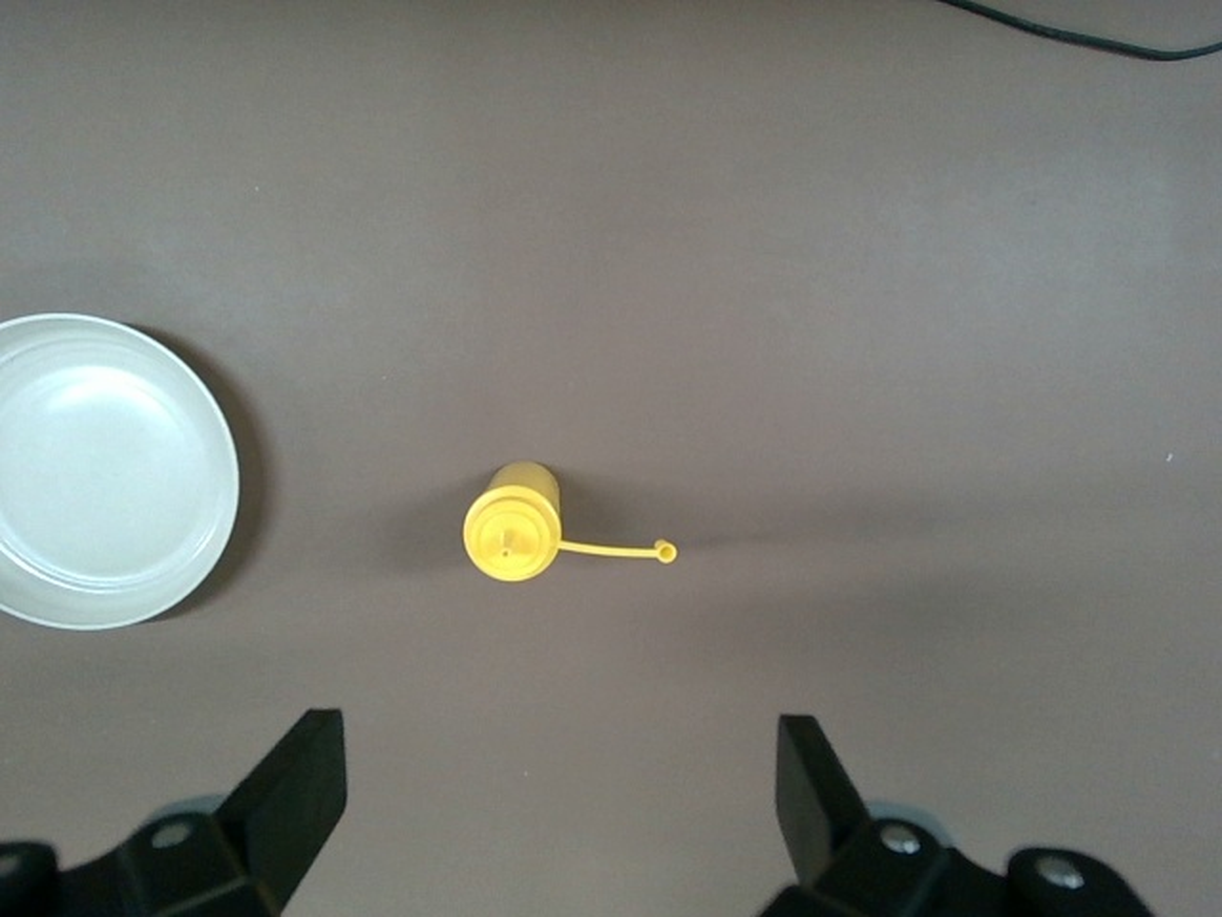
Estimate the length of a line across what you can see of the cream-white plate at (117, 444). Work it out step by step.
Physical size: about 19.1 cm
Edge pixels: (119, 325), (119, 625)
Apparent size = 625 - 325 = 300 px
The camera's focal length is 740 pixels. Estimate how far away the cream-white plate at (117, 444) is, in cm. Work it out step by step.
Distance = focal length * physical size / apparent size = 740 * 19.1 / 300 = 47.1 cm
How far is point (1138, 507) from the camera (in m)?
0.524
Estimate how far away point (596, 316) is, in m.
0.486
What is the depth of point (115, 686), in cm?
49.8
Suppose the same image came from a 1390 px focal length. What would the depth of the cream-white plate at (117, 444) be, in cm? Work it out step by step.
Distance = focal length * physical size / apparent size = 1390 * 19.1 / 300 = 88.5 cm
